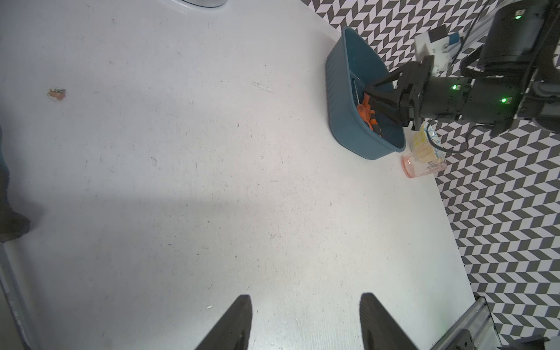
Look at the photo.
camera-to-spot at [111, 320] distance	13.6 cm
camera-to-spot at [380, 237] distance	35.7 cm
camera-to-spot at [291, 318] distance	21.2 cm
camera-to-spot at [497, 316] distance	53.7 cm
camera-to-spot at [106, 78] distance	18.4 cm
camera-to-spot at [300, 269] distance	23.8 cm
